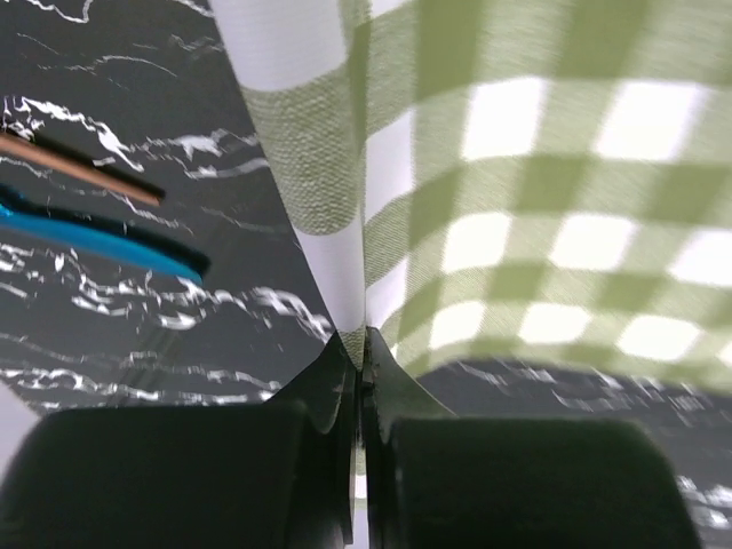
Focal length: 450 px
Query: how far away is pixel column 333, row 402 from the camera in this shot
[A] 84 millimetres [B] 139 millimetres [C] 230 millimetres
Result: [A]
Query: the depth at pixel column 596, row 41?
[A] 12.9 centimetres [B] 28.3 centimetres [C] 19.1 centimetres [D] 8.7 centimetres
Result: [A]
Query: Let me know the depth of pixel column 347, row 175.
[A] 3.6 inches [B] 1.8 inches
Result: [A]
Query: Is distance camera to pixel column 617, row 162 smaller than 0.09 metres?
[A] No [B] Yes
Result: [A]
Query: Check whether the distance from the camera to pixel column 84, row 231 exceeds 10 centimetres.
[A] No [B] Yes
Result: [B]
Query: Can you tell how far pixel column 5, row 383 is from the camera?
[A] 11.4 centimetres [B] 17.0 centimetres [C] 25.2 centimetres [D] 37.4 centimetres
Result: [D]
